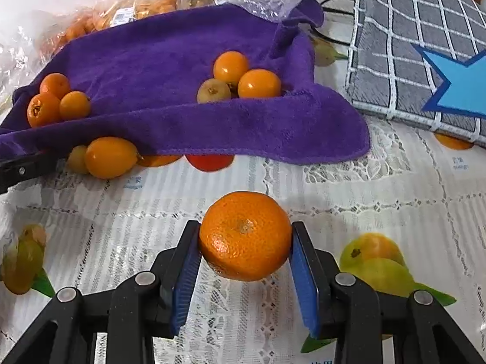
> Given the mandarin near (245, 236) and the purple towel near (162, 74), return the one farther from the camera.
the purple towel
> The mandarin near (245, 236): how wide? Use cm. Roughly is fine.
4 cm
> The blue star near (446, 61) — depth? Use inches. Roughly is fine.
8 in
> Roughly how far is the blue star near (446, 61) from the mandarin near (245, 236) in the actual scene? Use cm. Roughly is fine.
27 cm
